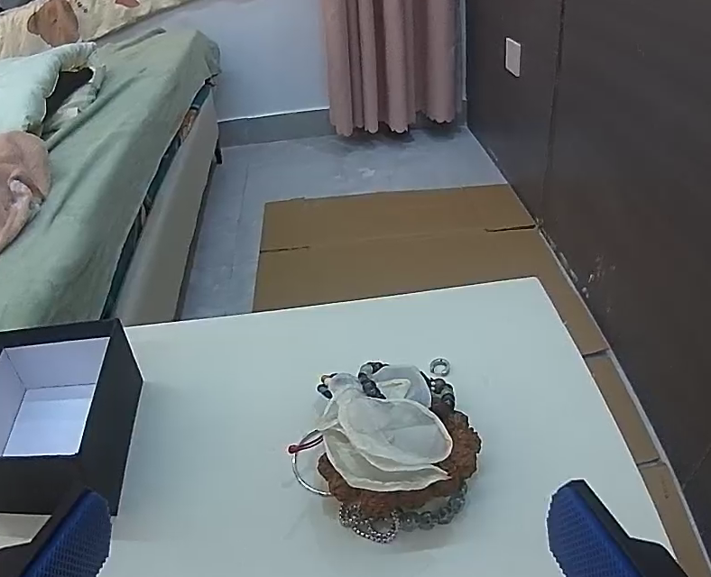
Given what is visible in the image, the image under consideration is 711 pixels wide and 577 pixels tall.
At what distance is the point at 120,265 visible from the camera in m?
0.781

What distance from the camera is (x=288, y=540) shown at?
0.281 meters

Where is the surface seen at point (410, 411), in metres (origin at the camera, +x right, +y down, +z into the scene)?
(0.030, 0.067, 0.300)

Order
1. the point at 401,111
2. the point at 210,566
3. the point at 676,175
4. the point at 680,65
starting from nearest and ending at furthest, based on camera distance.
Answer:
the point at 210,566, the point at 680,65, the point at 676,175, the point at 401,111

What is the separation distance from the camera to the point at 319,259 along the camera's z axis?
1291 mm

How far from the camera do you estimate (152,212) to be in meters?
0.968

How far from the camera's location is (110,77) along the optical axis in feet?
3.754

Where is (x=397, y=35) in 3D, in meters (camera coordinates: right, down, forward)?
(0.133, -0.766, 1.556)

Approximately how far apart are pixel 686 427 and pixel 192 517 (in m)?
0.758

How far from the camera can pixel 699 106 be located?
25.40 inches

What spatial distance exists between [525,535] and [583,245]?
0.940 meters

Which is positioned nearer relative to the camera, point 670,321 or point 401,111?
point 670,321

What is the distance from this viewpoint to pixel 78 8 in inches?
59.35

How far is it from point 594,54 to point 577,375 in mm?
814

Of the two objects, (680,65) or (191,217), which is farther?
(191,217)

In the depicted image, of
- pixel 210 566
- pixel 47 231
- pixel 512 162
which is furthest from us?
pixel 512 162

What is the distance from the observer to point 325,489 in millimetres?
308

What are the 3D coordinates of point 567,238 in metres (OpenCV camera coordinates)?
(0.471, -0.116, 1.174)

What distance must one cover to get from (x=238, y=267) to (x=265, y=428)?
97.8 cm

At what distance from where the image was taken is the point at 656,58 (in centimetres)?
72.5

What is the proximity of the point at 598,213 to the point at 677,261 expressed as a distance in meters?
0.274

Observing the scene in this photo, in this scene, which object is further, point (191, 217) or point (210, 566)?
point (191, 217)

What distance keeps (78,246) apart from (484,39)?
4.522 ft
